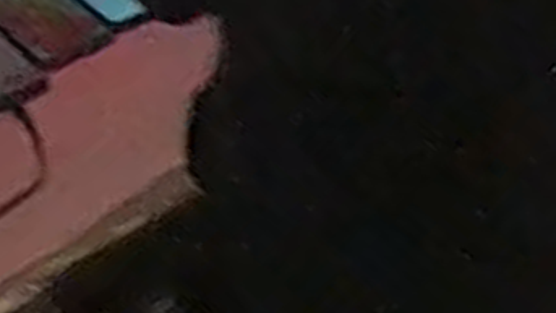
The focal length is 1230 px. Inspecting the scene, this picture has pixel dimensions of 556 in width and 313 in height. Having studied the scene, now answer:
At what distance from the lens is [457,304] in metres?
1.44

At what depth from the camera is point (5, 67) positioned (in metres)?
1.08

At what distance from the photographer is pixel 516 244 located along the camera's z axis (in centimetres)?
142.6

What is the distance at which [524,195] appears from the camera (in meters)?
1.39

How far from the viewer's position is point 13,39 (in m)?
1.05

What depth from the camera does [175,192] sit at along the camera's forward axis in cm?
100.9

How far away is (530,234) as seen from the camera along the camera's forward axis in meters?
1.42

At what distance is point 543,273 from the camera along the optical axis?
4.757 feet
